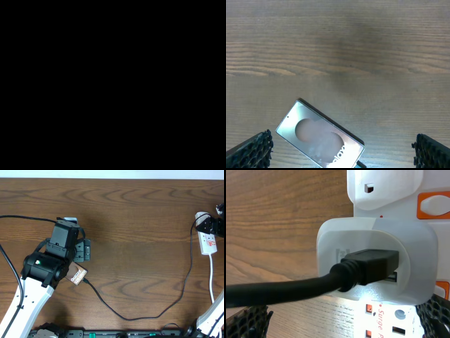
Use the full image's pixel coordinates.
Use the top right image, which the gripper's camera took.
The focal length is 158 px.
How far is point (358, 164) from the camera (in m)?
0.30
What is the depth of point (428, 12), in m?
0.36
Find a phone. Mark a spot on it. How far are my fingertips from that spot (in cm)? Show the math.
Where the fingertips would meet: pixel (345, 142), depth ≈ 9.5 cm
Phone: pixel (319, 138), depth ≈ 30.1 cm
Forward = object depth − fingertip depth = 30.1 − 9.5 = 20.6 cm
Right of the fingertips ≈ -5.2 cm
Down from the fingertips ≈ 6.4 cm
Distance = √(forward² + right² + down²) = √(20.6² + (-5.2)² + 6.4²) = 22.2 cm
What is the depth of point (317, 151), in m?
0.30
